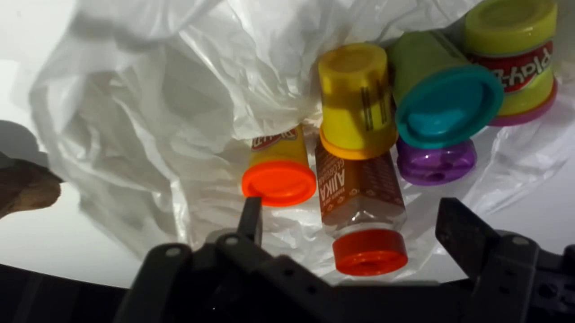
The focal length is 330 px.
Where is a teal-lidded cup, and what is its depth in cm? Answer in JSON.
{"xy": [449, 105], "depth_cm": 16.3}
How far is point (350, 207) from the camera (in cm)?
20.4
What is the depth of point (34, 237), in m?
0.423
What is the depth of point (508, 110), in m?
0.178
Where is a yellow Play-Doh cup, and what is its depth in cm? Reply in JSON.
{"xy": [516, 63], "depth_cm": 16.1}
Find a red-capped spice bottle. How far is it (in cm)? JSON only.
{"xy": [361, 197], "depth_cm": 20.2}
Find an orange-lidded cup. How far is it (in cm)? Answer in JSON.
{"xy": [283, 179], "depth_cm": 21.5}
